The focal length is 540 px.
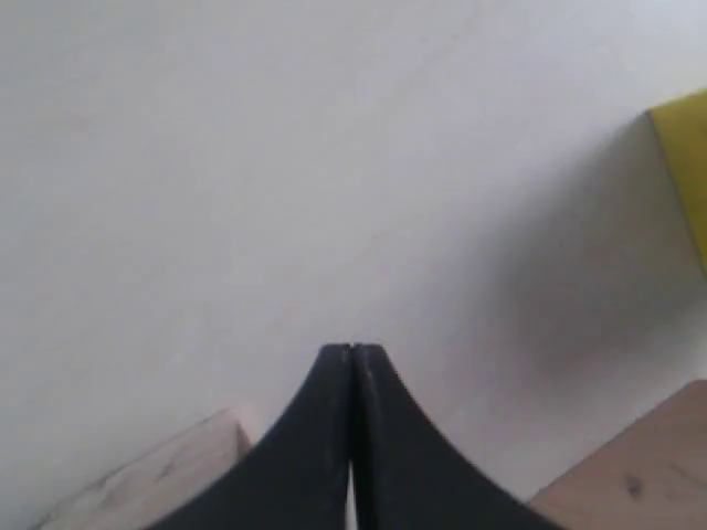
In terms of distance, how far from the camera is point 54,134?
0.14 meters

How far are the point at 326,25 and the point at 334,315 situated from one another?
0.265 feet

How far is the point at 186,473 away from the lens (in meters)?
0.14

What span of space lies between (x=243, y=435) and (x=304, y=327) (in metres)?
0.03

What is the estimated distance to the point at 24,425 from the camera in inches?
5.29

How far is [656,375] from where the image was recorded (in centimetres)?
17.4

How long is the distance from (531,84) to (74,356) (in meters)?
0.15

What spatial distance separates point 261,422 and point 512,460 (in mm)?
76

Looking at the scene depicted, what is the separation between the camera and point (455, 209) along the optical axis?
6.30 inches

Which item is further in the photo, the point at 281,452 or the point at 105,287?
the point at 105,287

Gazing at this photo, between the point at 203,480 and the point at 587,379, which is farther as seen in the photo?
the point at 587,379

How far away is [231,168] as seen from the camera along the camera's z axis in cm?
14.6

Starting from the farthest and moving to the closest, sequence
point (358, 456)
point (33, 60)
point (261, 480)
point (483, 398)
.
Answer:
point (483, 398)
point (33, 60)
point (358, 456)
point (261, 480)

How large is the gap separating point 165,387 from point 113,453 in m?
0.02

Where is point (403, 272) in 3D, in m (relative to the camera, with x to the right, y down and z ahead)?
(0.015, 0.009, 0.156)

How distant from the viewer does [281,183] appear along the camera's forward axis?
14.9 centimetres

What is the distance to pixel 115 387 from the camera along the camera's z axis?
0.14 m

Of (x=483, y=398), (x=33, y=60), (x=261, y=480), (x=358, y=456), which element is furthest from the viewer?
(x=483, y=398)

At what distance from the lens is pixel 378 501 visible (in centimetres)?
6.3

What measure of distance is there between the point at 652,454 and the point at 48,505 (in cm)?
16.2

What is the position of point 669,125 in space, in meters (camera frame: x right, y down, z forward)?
(0.098, -0.036, 0.169)

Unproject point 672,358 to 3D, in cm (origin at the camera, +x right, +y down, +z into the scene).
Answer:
(10.3, 3.8, 17.6)

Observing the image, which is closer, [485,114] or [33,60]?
[33,60]
